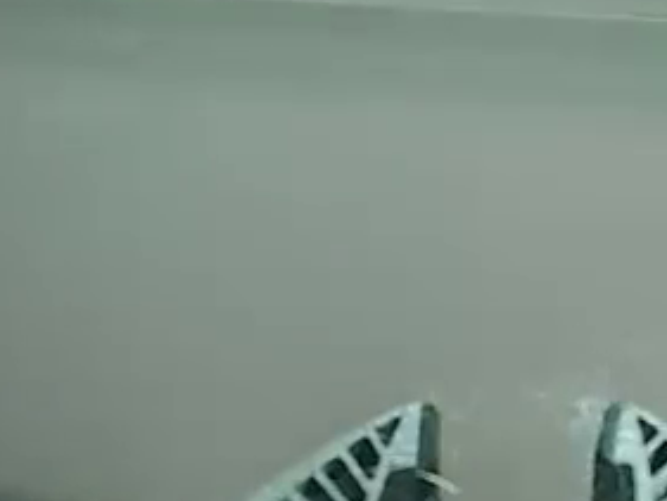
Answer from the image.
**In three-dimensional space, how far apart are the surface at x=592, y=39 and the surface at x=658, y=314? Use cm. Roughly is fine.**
10 centimetres.

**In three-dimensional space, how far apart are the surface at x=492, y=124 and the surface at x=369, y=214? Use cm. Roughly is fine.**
7 centimetres.

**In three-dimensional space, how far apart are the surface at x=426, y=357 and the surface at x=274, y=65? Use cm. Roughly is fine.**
13 centimetres.

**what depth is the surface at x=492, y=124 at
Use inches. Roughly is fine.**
15 inches.

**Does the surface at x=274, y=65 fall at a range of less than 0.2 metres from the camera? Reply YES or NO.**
NO.

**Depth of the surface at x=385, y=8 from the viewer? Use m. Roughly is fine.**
0.35 metres.

